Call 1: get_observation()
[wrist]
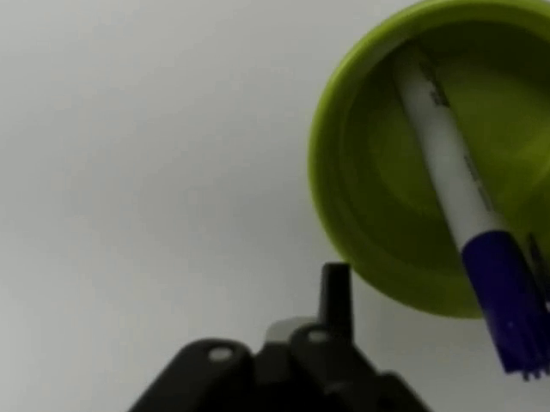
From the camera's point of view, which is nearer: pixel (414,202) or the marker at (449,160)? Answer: the marker at (449,160)
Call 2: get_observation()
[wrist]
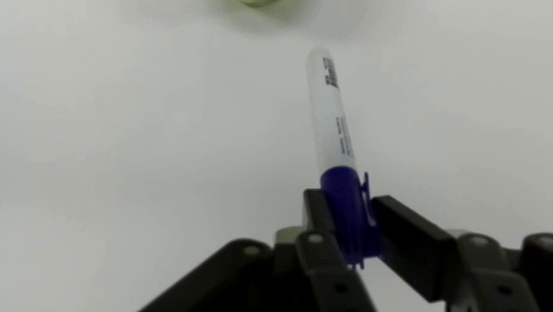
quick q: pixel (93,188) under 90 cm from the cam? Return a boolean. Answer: true
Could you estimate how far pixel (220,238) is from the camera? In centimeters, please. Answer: ~44.7 cm
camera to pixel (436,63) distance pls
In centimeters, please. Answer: ~38.2 cm
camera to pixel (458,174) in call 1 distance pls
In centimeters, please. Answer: ~17.8 cm
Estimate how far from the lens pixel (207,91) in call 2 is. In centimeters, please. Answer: ~41.3 cm
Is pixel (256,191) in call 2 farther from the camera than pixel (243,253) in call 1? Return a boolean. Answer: true
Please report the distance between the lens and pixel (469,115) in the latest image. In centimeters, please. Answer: ~38.8 cm
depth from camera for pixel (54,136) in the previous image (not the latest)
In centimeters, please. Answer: ~29.2 cm
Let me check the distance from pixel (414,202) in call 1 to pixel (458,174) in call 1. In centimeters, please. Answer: ~3.8 cm
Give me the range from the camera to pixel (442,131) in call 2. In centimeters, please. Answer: ~39.4 cm
